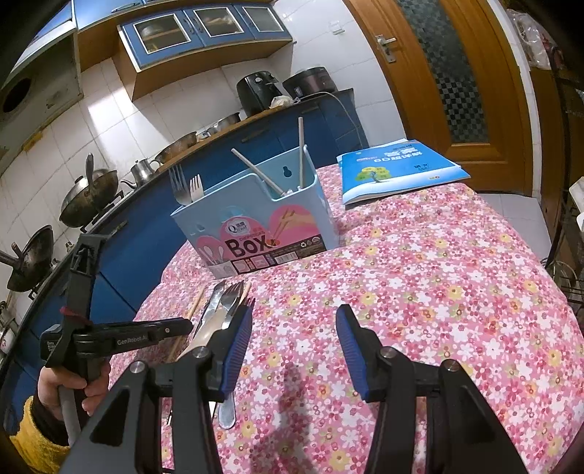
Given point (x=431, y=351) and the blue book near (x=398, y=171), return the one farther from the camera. blue book near (x=398, y=171)
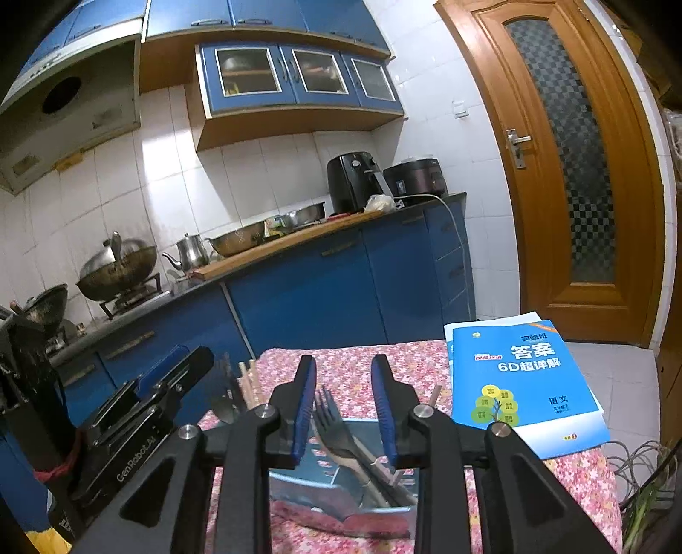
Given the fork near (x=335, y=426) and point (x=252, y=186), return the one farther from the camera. point (x=252, y=186)
